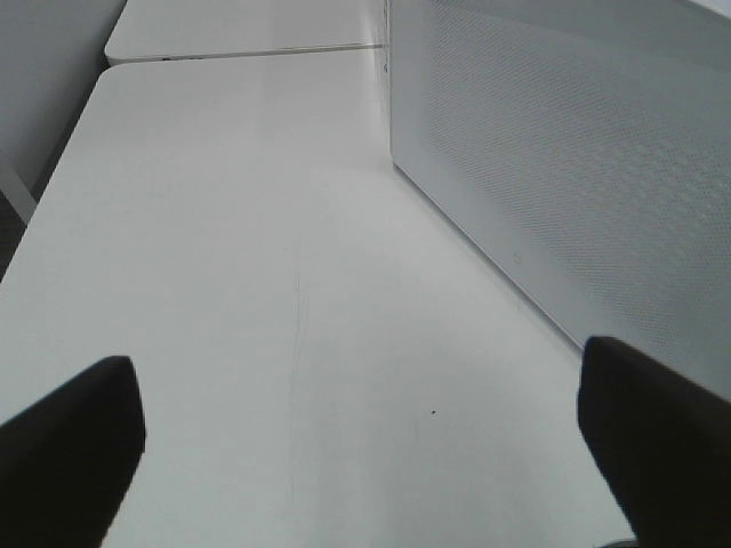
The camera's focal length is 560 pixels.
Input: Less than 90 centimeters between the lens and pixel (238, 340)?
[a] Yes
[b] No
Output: a
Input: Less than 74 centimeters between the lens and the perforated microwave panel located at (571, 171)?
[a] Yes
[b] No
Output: a
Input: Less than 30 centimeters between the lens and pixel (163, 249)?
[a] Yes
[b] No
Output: b
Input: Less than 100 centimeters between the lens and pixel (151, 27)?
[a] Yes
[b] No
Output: a
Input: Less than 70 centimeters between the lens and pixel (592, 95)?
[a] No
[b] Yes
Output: b
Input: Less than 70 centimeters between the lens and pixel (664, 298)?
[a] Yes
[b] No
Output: a
